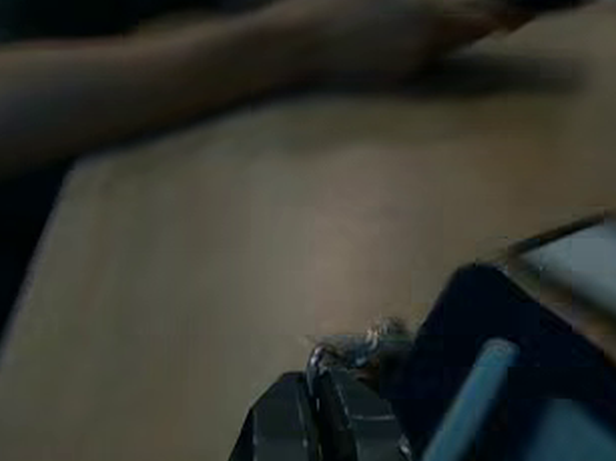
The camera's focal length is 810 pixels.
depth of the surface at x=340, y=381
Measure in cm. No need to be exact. 10 cm, roughly.
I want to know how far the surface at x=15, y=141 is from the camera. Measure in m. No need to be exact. Close to 0.49 m.
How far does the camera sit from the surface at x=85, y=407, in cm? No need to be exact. Maybe 30 cm.
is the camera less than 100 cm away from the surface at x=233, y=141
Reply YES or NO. YES
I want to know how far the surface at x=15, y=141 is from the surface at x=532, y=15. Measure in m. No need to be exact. Straight line: 0.34 m.
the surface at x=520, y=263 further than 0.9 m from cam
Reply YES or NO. NO
